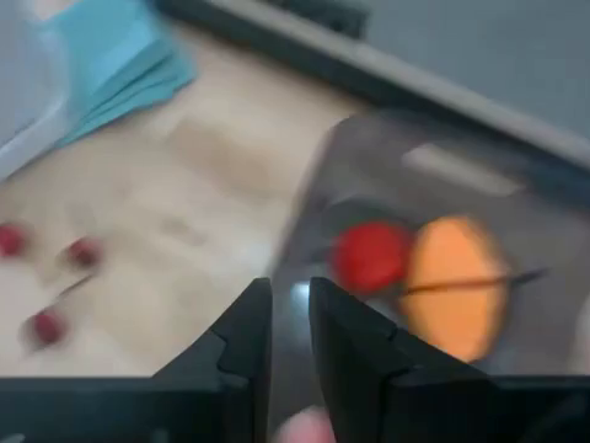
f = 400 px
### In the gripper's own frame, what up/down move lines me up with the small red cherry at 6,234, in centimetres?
Down 4.2 centimetres.

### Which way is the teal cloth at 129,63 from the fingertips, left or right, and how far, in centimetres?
Left 10.1 centimetres.

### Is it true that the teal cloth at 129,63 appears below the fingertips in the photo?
No.

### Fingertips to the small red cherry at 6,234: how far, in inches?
9.1 inches.

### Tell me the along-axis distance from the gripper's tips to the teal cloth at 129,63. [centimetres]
21.6 centimetres.

